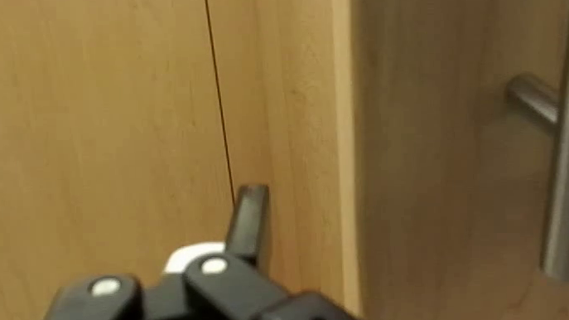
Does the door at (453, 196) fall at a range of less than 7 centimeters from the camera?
nope
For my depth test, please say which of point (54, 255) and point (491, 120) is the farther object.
point (54, 255)
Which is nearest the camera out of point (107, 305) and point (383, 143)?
point (107, 305)
